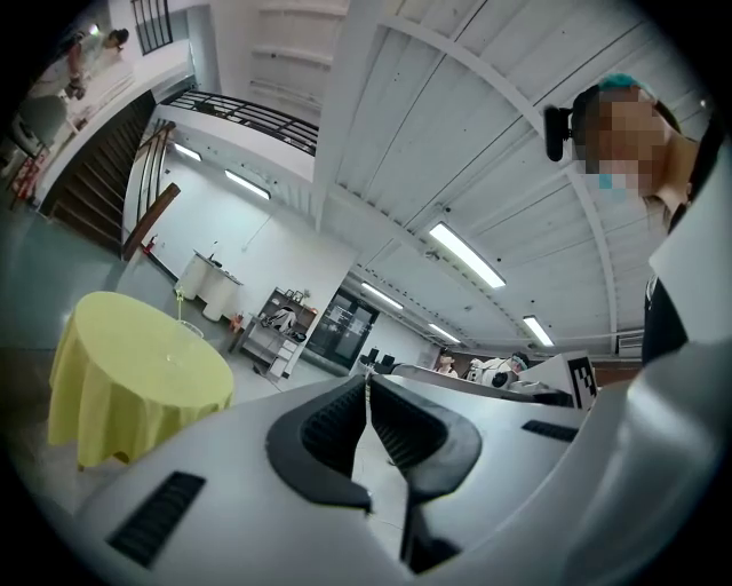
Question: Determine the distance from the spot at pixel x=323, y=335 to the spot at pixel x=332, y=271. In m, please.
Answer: 1.793 metres

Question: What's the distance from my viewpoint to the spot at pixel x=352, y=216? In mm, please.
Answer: 2653 millimetres

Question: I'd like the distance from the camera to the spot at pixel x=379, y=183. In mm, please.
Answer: 1886 millimetres

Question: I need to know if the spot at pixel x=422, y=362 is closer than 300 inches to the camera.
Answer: Yes

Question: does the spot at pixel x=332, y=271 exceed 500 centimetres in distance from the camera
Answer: No

